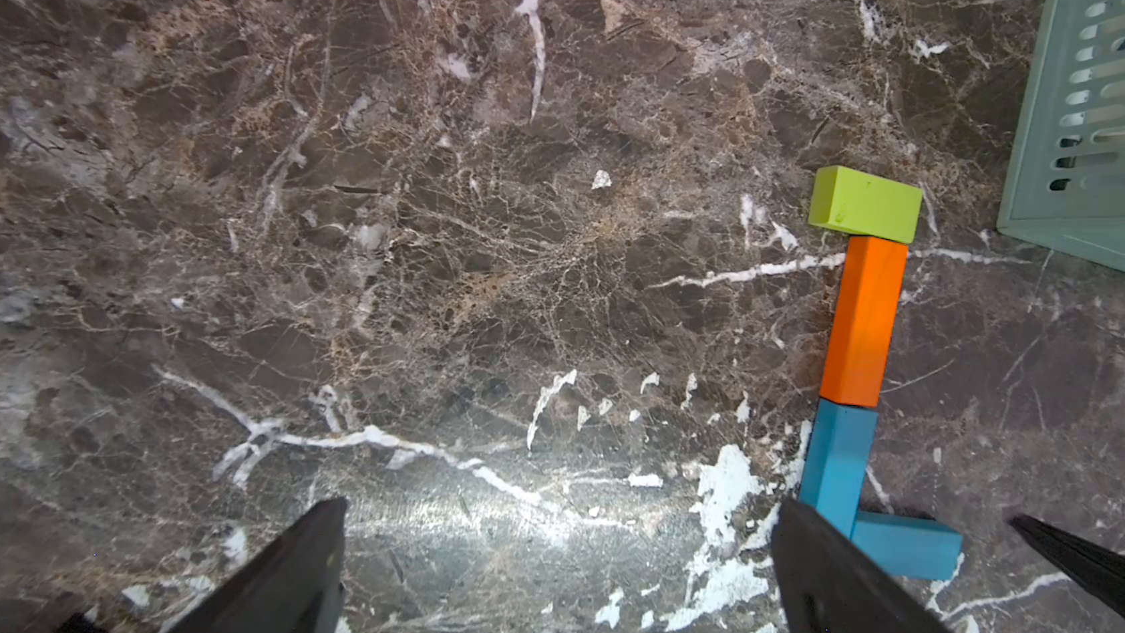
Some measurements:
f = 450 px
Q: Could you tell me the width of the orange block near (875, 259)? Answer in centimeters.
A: 3.4 centimeters
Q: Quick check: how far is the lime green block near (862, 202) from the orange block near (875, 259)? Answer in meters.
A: 0.031 meters
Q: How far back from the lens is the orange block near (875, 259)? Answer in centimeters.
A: 25.1 centimeters
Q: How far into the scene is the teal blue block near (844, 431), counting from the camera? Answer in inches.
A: 10.1 inches
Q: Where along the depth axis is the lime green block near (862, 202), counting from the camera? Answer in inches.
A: 9.7 inches
